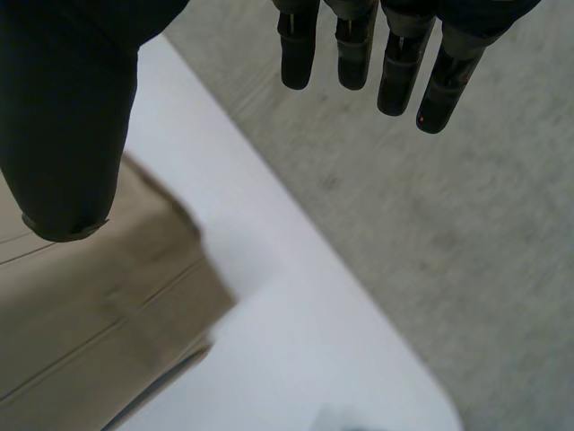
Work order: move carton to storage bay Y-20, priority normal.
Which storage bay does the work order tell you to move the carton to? The work order says storage bay Y-20.
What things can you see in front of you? I can see black gripper fingers, a brown item on a white surface, and a grey floor.
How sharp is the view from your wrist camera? Rather blurry and soft
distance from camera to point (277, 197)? 58.9 centimetres, roughly.
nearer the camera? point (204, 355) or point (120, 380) That would be point (120, 380).
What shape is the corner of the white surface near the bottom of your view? The corner is rounded.
